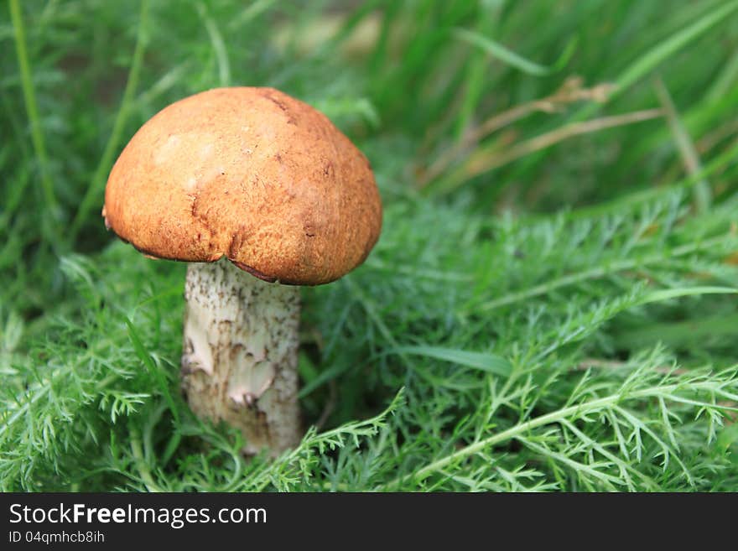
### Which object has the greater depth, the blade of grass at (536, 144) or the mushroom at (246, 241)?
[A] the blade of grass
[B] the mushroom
[A] the blade of grass

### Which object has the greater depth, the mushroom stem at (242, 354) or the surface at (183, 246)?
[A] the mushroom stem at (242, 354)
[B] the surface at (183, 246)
[A] the mushroom stem at (242, 354)

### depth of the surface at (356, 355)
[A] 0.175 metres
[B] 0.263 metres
[B] 0.263 metres

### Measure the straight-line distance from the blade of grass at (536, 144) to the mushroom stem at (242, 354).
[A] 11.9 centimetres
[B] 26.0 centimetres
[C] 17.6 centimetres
[C] 17.6 centimetres

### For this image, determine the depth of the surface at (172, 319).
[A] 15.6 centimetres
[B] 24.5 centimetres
[B] 24.5 centimetres

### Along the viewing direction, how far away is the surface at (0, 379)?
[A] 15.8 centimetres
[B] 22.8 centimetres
[B] 22.8 centimetres

